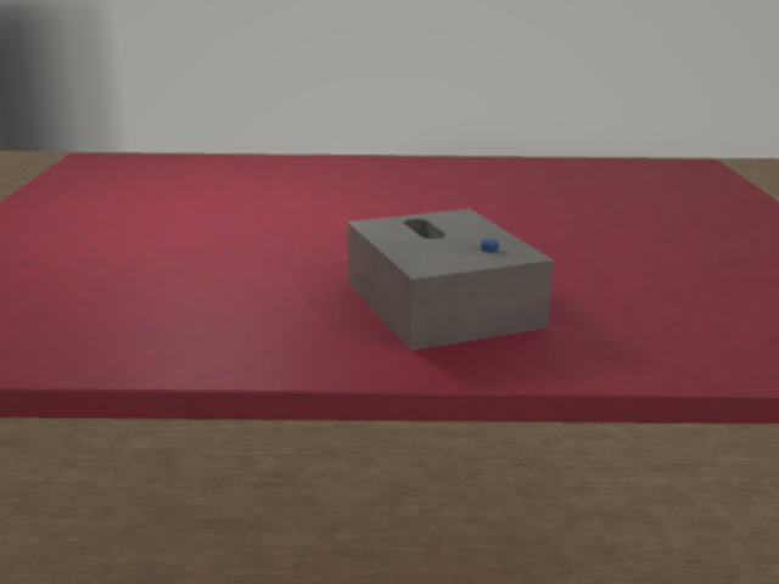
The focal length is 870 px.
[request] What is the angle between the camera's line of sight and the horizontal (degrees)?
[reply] 22°
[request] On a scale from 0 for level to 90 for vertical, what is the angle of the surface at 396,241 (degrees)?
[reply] 0°
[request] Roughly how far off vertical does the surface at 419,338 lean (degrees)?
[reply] 0°
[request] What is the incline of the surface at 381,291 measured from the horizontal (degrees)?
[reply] 90°
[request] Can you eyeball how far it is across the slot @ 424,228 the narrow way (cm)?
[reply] 2.9 centimeters
